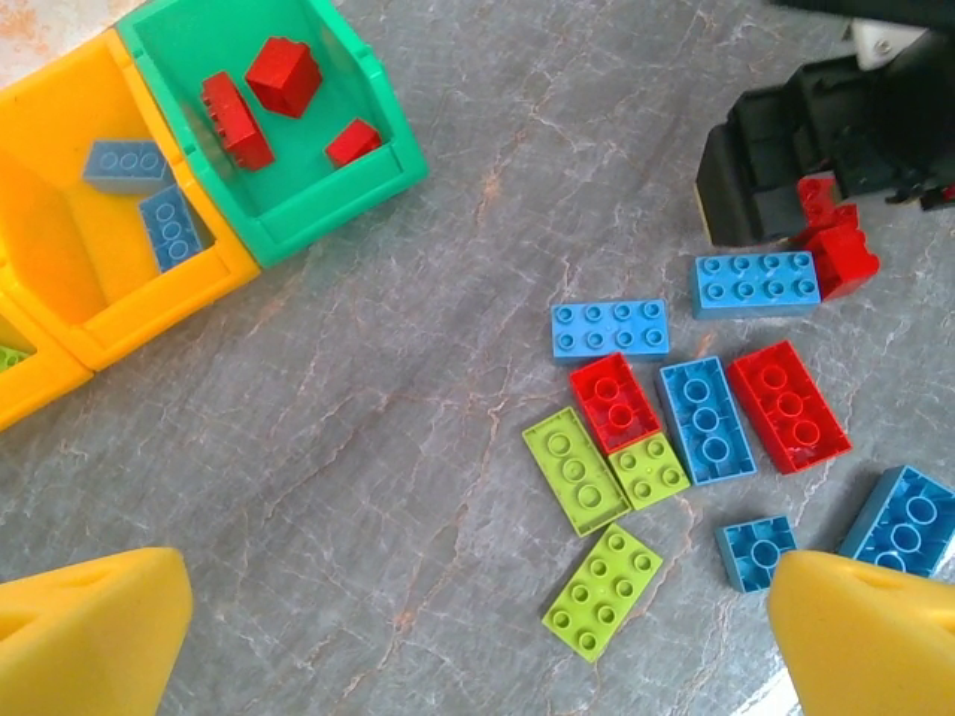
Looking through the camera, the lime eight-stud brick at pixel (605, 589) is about 30.1cm away.
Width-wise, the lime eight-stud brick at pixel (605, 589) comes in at 3.2cm.
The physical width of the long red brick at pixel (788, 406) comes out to 3.7cm.
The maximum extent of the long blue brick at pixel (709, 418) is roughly 6.4cm.
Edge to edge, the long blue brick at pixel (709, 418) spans 3.3cm.
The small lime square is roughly 3.2cm across.
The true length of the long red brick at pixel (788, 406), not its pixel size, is 6.5cm.
